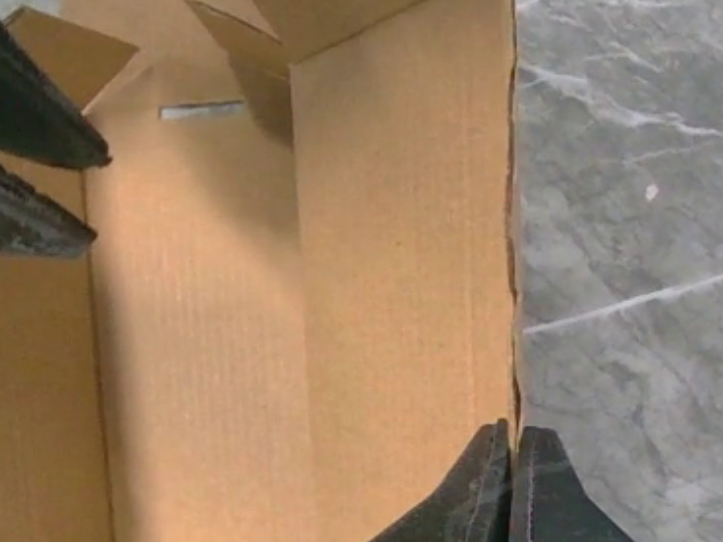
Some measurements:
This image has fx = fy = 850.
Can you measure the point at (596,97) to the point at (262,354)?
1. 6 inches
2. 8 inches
1. 6 inches
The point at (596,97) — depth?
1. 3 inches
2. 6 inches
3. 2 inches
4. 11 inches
4. 11 inches
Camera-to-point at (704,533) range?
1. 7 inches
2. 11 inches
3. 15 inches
2. 11 inches
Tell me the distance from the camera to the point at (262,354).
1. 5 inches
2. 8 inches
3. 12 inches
3. 12 inches
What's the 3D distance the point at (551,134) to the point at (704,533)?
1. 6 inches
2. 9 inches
1. 6 inches
